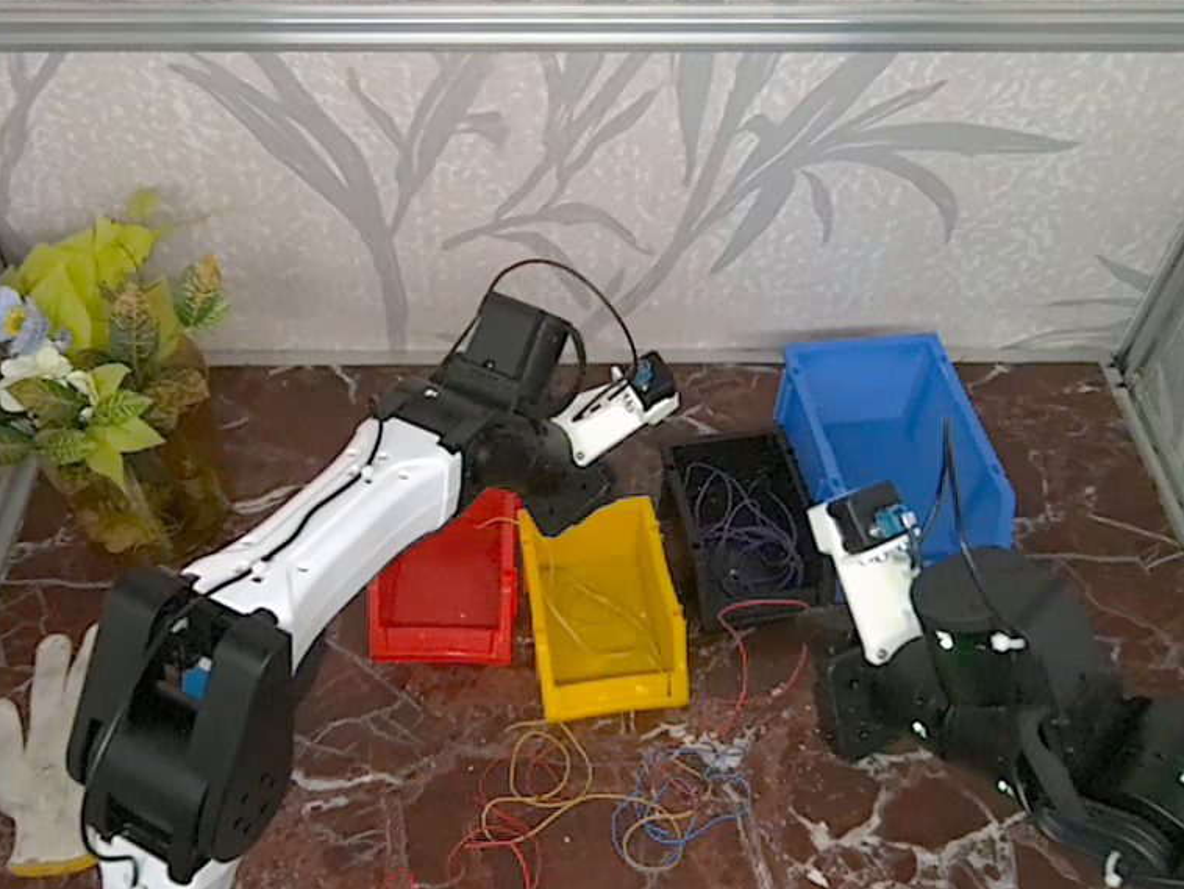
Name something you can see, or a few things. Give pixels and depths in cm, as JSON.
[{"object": "artificial plant in vase", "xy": [78, 361], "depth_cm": 90.2}]
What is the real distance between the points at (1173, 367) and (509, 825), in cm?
85.7
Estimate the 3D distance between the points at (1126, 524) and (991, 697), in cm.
67.5
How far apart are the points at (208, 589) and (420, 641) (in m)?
0.418
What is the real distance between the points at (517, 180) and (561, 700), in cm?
50.0
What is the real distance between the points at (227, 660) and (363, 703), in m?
0.469
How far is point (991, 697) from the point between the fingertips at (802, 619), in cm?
20.6
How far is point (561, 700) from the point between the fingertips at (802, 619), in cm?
27.4
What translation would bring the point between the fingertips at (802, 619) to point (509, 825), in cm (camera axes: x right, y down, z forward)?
-18.9, 18.6, 17.3
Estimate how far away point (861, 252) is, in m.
1.187
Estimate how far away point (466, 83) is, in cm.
103.0
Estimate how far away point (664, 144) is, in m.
1.089
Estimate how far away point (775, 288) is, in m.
1.216
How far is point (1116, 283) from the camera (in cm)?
121.1
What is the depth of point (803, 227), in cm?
115.7
